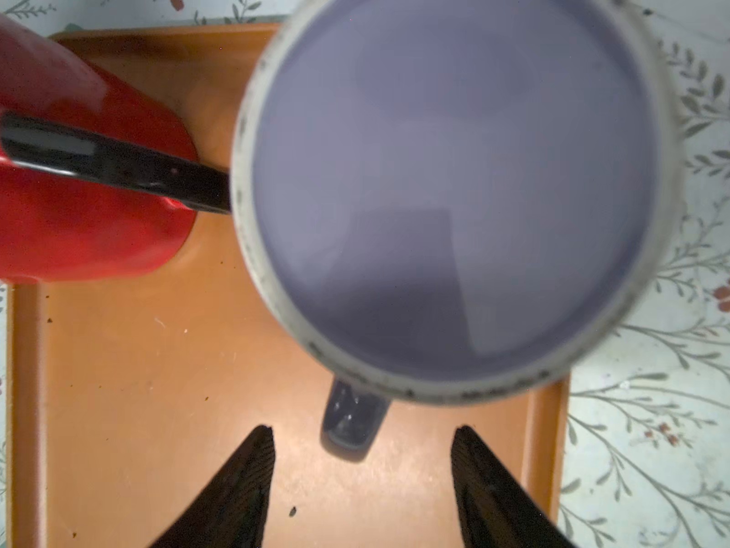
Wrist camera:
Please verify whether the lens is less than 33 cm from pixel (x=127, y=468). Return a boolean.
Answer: true
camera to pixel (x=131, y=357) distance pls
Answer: roughly 16.2 cm
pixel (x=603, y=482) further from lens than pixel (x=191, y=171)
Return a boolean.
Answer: true
